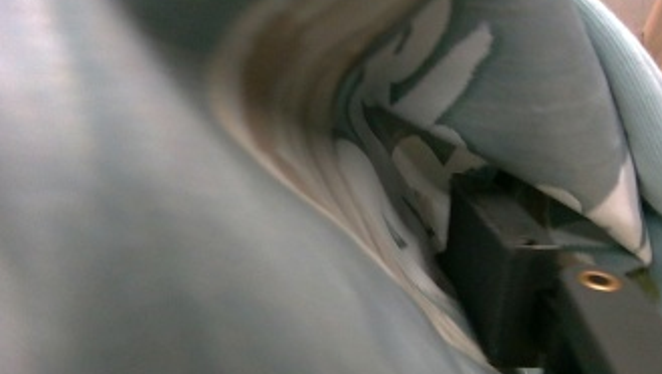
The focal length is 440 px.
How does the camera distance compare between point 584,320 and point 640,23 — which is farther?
point 640,23

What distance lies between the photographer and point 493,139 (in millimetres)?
78

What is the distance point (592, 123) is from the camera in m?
0.08

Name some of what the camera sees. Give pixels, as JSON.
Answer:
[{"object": "cloth", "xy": [121, 240]}]

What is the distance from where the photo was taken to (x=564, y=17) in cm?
6.9

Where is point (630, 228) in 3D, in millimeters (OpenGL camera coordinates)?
(59, -8, -84)

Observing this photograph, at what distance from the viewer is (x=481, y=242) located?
8.1cm

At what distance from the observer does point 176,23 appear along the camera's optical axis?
0.207 ft

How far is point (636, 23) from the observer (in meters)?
1.77

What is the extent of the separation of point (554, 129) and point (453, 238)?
3.0 centimetres

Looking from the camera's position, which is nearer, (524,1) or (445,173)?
(524,1)

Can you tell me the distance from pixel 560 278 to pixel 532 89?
0.104 ft

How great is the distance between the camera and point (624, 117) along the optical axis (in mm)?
81

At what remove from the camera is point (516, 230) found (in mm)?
78

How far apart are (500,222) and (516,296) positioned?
0.044ft

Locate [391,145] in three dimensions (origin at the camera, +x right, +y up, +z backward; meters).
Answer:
(0.013, 0.009, -0.090)

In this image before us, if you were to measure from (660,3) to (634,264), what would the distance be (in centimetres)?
197.3

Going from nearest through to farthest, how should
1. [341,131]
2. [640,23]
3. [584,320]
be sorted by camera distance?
1. [584,320]
2. [341,131]
3. [640,23]
